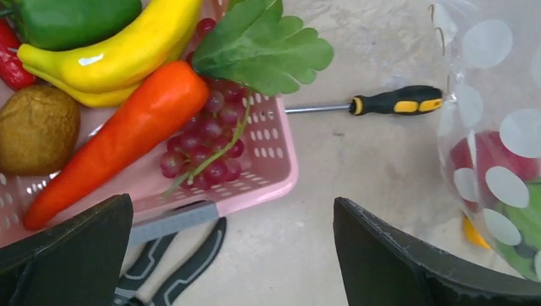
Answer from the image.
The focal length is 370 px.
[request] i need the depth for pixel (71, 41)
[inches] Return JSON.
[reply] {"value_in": 9.3}
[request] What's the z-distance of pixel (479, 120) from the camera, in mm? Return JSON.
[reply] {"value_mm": 235}
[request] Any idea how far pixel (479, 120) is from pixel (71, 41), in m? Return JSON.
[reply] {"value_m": 0.270}
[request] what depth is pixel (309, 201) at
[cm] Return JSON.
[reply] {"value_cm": 36.5}
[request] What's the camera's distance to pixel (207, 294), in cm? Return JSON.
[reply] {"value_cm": 33.1}
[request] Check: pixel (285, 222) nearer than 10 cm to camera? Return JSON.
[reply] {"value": false}
